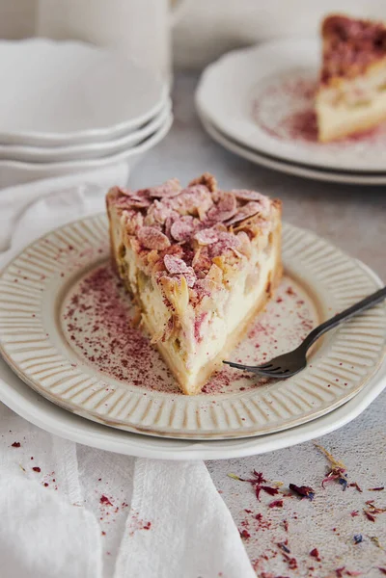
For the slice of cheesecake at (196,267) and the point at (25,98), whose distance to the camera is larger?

The point at (25,98)

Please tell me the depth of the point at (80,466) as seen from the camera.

50.0 cm

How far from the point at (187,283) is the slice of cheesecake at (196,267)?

1.5 cm

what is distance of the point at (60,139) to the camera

65.2 cm

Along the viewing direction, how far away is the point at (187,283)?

52.6 cm

